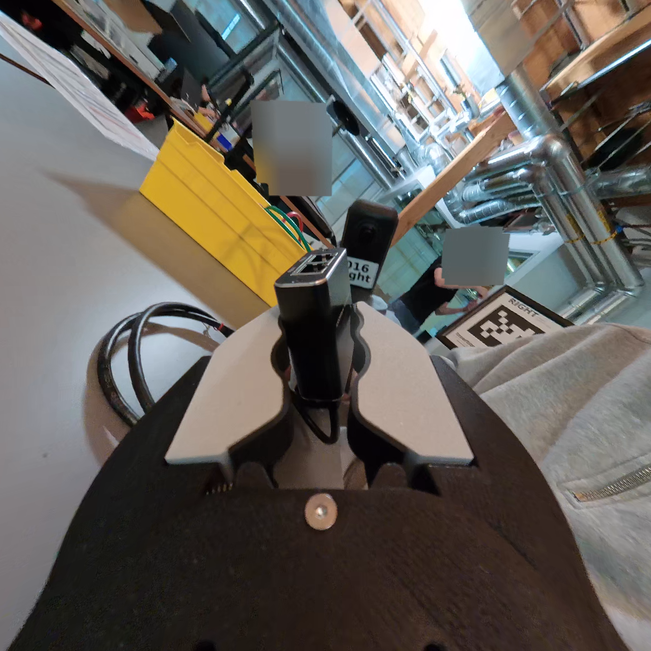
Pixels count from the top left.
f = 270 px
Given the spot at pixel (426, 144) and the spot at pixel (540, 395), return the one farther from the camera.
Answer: spot at pixel (426, 144)
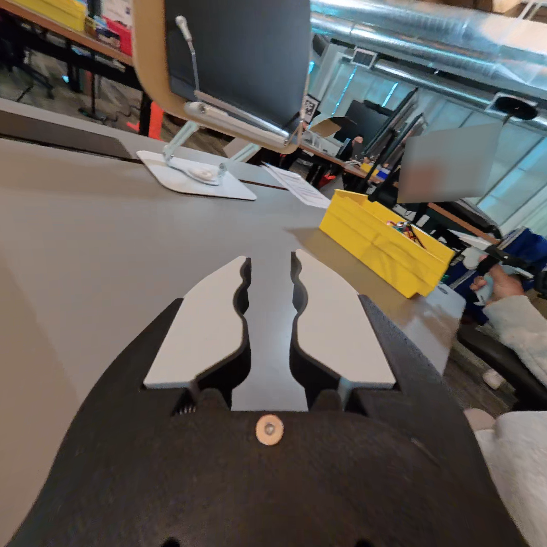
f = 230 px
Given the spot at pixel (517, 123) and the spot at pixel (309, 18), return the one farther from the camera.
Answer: spot at pixel (517, 123)
